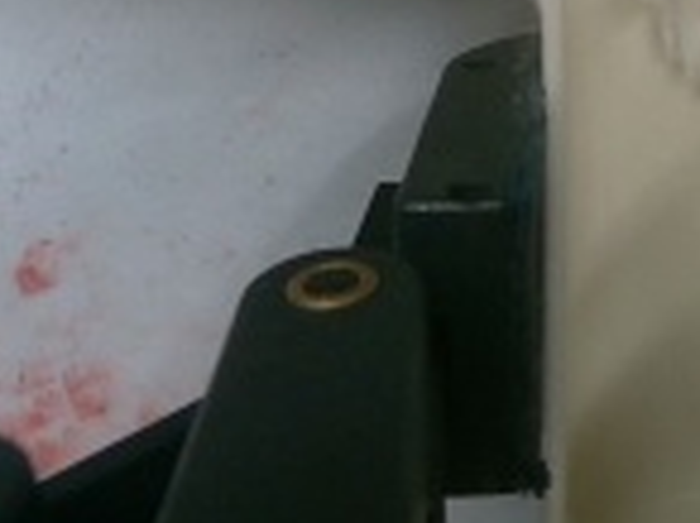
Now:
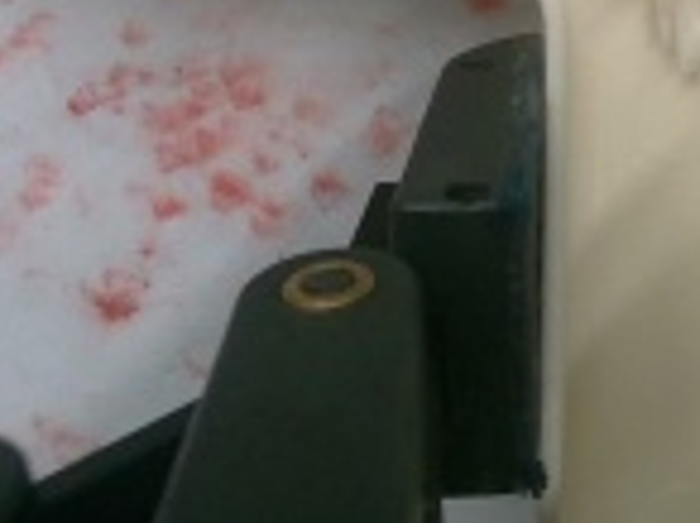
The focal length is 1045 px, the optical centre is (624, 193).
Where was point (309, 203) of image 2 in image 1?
hidden
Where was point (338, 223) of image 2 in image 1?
out of view
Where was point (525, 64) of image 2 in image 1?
on the gripper
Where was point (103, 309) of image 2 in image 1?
out of view
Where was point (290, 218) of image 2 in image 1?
out of view
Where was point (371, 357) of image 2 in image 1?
on the gripper
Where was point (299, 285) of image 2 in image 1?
on the gripper
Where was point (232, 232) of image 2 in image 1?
out of view
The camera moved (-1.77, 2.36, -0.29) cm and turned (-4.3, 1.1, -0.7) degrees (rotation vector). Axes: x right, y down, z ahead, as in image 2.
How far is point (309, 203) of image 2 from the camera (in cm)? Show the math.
In image 1: hidden, so can't triangulate
Depth ≈ 11.1 cm
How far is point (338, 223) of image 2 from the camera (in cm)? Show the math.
In image 1: out of view, so can't triangulate
Depth ≈ 11.1 cm
